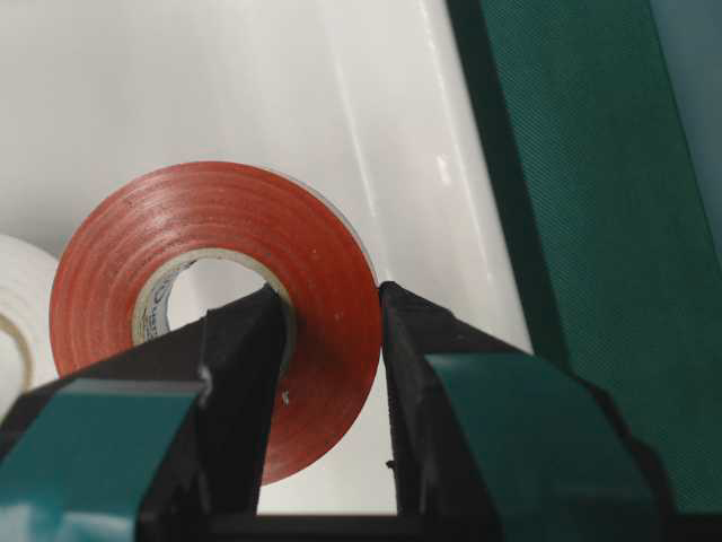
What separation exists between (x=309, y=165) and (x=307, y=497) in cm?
10.8

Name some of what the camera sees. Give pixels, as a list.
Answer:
- red roll (213, 306)

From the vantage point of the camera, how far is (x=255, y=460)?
121 mm

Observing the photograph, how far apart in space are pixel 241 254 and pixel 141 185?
0.022 m

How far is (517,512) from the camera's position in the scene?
7.8 cm

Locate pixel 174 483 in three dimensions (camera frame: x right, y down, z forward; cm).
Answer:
(-1.9, 2.1, 7.7)

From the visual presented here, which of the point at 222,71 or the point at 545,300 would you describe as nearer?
the point at 222,71

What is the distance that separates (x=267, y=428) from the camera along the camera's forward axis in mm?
129

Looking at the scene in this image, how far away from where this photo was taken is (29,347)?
0.199 metres

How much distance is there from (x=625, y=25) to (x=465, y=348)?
23.9 centimetres

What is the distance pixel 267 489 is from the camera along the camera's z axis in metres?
0.225

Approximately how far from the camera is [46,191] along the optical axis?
225 millimetres

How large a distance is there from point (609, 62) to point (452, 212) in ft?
0.360

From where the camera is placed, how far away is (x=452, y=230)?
0.238 metres

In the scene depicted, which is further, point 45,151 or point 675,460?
point 675,460

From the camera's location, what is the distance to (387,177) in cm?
24.8

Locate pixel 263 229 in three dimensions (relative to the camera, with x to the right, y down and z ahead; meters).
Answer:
(-0.017, -0.010, 0.136)
